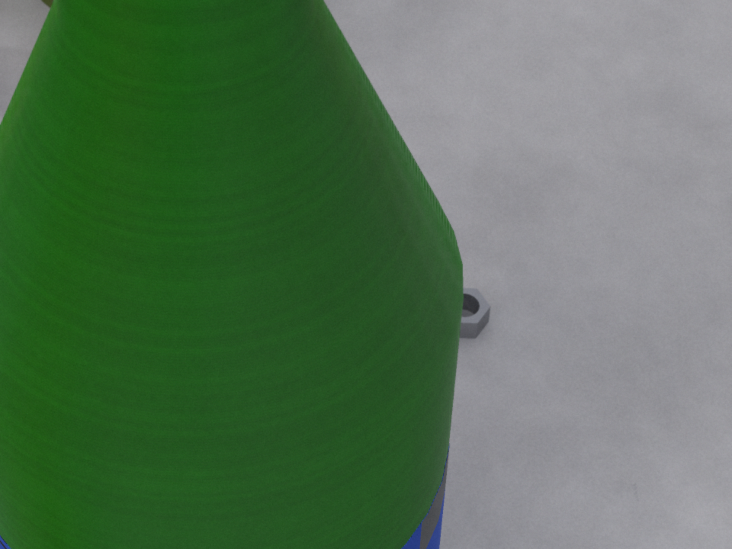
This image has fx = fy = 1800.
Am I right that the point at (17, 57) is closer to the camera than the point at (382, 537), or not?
No
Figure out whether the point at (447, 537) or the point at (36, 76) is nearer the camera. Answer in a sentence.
It looks like the point at (36, 76) is nearer.
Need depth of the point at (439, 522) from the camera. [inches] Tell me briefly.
Roughly 11.6 in.
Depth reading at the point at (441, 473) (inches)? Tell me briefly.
Approximately 11.0 in.
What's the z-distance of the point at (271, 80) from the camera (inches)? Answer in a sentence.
The depth is 8.6 in.
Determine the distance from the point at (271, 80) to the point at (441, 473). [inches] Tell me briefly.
Straight line: 3.4 in.
